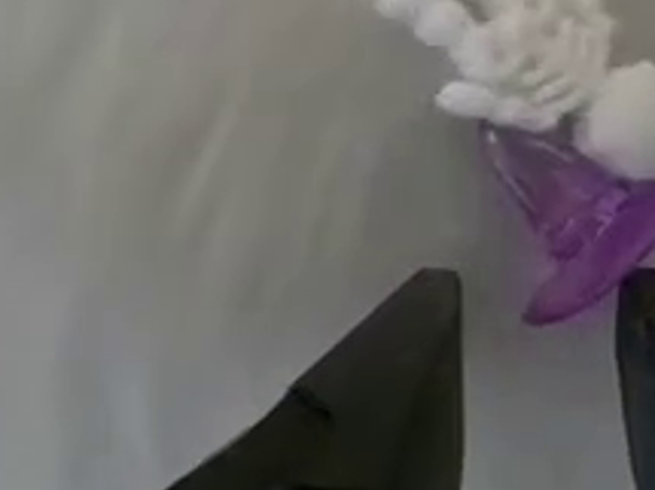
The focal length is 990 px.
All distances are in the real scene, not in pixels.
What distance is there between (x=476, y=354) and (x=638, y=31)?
4.1 cm

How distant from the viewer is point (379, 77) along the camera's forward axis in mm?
103

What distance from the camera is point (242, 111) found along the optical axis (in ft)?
0.347

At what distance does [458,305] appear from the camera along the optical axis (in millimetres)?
99

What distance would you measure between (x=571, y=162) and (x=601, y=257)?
0.011 m

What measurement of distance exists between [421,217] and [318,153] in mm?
13

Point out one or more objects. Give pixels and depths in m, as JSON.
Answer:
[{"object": "purple trinket", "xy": [589, 226], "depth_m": 0.101}]

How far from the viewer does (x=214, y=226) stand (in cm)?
10.9

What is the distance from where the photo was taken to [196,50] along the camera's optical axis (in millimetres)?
104

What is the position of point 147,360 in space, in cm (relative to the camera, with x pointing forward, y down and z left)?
(11.2, 1.2, 1.9)

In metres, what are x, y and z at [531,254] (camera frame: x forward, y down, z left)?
(0.108, 0.001, -0.023)

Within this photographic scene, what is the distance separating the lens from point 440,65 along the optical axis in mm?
101

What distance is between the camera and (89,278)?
0.360 feet

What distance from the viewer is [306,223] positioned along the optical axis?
108mm

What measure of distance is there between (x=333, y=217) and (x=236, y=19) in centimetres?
2.3
